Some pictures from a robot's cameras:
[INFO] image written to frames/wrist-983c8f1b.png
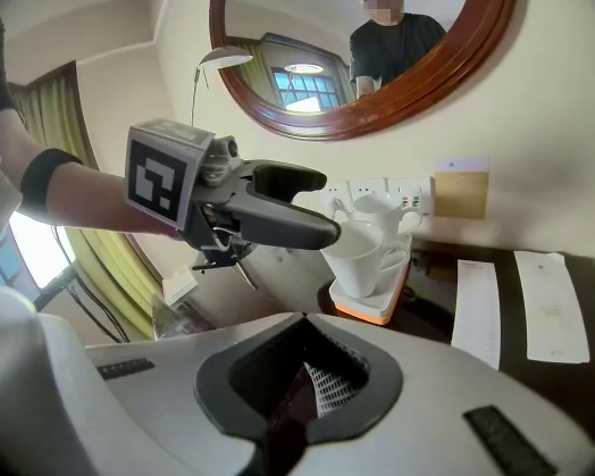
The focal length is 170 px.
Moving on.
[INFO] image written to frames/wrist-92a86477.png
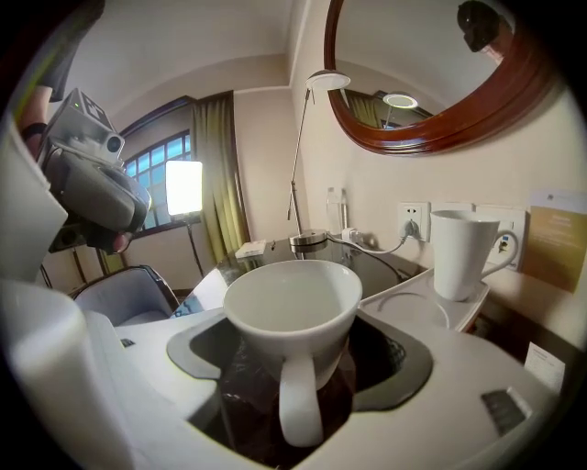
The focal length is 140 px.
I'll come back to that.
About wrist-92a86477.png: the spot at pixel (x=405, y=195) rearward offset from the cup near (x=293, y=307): 17.3 cm
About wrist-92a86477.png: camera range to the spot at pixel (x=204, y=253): 140.6 cm
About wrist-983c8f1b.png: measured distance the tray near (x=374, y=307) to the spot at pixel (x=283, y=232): 18.1 cm
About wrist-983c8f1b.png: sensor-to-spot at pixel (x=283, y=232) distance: 12.5 cm
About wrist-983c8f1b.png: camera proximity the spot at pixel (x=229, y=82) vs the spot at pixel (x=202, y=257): The spot at pixel (x=202, y=257)
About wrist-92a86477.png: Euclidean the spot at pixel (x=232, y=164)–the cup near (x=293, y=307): 138.3 cm
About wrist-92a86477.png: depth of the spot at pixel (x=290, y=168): 117.5 cm
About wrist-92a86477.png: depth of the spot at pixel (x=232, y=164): 112.2 cm
